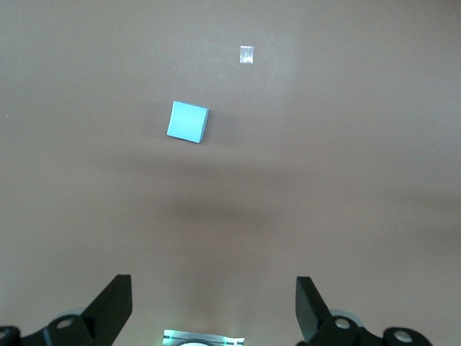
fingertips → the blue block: 376 mm
